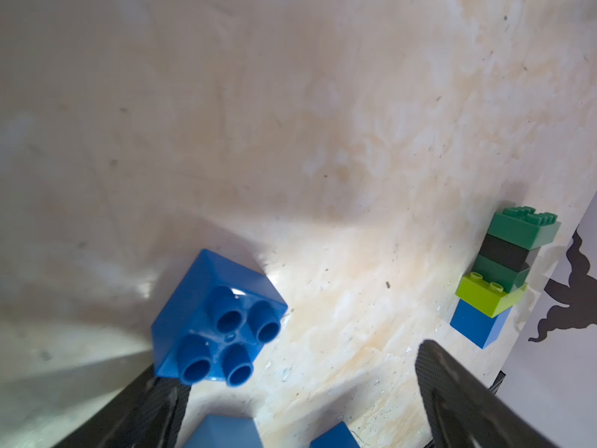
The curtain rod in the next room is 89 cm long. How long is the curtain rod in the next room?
The curtain rod in the next room is 89 cm long.
Out of pixel (x=413, y=336) and the square blue studded plastic brick at (x=219, y=322), which one is the farther away?
Pixel (x=413, y=336).
Could you estimate how far pixel (x=193, y=46) is from the camera (centimetres)?
About 6.4 cm.
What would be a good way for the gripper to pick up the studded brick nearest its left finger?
Close the fingers gently on two opposite flat sides of the brick, keeping clear of the round studs.
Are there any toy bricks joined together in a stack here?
Yes, a few bricks are stacked together on the right.
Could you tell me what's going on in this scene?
Several toy building bricks are scattered on a pale, mottled surface, with some of them stacked together on the right. Two dark gripper fingers reach in from the bottom edge. A dark, wavy shape also shows against a pale area at the right edge.
